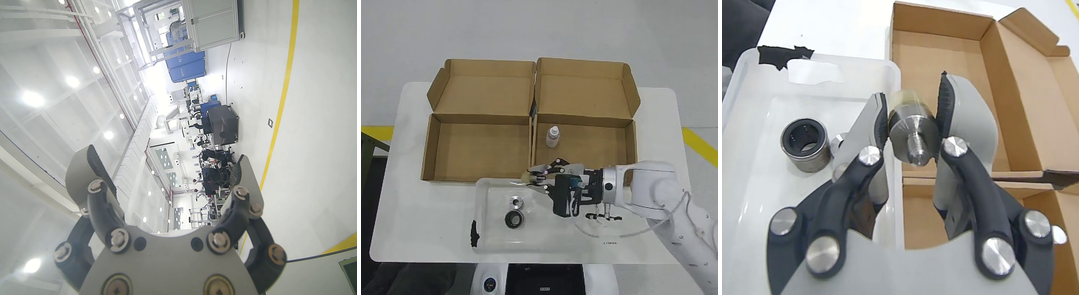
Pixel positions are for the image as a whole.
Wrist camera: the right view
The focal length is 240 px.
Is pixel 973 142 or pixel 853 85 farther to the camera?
pixel 853 85

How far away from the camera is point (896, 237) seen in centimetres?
24.8

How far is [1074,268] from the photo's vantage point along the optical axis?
289mm

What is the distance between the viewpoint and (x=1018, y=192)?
1.088 ft

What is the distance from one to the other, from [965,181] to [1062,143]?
1.340ft

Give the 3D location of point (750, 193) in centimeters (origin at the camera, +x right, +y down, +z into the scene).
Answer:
(-19.3, 5.8, 33.0)

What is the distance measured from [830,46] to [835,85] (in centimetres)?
12.0

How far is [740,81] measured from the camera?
0.278 metres

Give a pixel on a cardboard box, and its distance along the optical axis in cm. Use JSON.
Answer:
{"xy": [939, 60], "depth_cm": 44.4}

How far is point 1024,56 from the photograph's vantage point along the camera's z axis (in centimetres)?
43.7

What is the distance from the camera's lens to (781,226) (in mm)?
79

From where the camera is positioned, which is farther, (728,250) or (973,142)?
(728,250)

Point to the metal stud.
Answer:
(909, 133)

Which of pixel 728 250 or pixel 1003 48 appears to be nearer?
pixel 728 250

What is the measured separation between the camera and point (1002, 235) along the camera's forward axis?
67 millimetres

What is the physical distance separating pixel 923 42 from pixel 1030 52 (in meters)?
0.248

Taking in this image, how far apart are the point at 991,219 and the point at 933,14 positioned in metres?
0.446

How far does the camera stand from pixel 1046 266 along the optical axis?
2.63 inches

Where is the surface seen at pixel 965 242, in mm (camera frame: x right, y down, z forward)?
(17, 25, 67)
